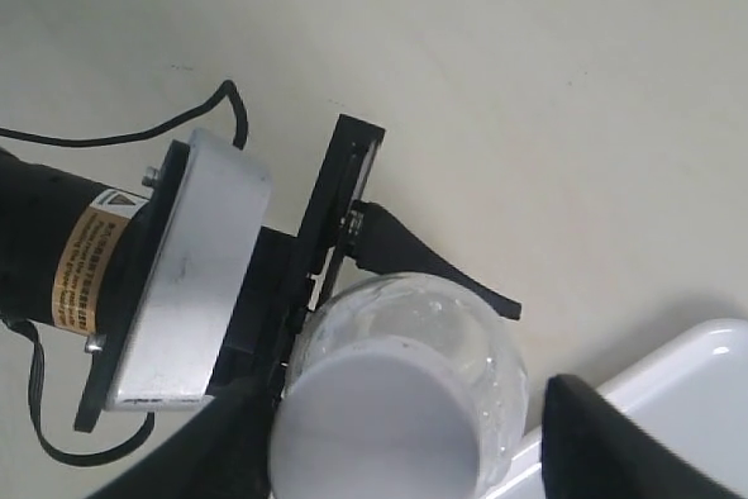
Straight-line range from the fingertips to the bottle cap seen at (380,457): 23 millimetres.
